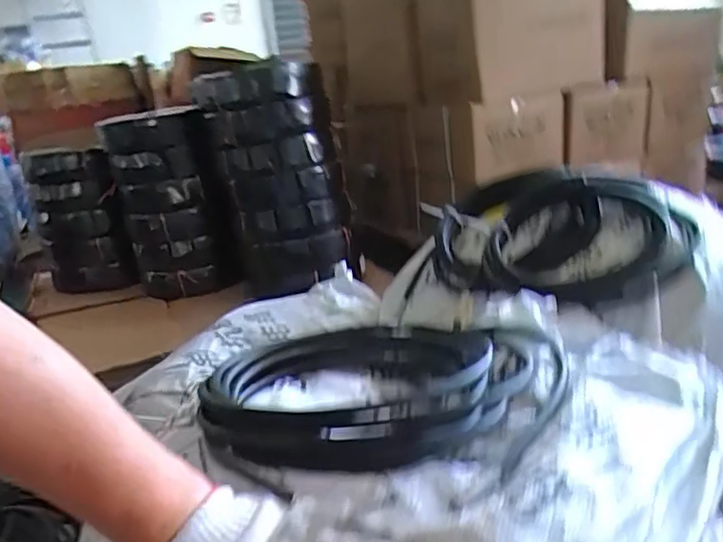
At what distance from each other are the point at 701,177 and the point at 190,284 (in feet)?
5.934

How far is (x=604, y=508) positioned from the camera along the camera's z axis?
0.441 m

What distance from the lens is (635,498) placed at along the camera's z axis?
44.7cm

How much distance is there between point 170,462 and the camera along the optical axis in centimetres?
41.9

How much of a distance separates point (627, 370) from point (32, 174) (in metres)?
2.114

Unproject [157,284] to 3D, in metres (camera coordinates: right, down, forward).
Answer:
(-0.701, 0.048, 2.131)

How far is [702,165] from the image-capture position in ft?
7.028

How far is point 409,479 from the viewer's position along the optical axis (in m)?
0.471

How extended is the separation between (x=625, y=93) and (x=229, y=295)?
1411 millimetres

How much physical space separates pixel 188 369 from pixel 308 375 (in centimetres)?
46.3

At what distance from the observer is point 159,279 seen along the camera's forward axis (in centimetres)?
211.6

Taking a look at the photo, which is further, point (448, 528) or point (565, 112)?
point (565, 112)

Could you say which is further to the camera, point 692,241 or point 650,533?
point 692,241

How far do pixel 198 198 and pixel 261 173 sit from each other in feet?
0.779

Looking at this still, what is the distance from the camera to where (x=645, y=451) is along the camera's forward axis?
1.609 ft

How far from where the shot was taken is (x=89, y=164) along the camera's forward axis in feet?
6.868

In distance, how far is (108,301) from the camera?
7.237 feet

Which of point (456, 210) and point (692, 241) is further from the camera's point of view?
point (456, 210)

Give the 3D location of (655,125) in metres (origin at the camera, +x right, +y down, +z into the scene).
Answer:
(0.942, -0.466, 1.982)

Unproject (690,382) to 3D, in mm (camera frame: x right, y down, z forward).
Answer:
(317, 107, 597)

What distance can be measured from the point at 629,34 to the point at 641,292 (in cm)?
132.0

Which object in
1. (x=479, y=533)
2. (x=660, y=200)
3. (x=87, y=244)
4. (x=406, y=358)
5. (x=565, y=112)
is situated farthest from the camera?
(x=87, y=244)

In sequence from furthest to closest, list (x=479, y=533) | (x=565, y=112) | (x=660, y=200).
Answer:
(x=565, y=112), (x=660, y=200), (x=479, y=533)
